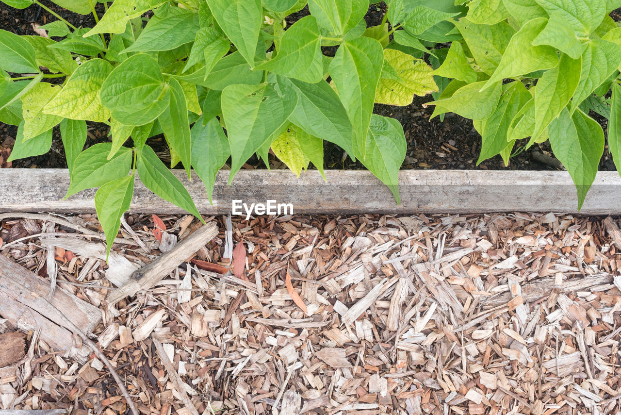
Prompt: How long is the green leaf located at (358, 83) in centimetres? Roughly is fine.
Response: 11

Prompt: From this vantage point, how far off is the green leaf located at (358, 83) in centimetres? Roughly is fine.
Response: 47

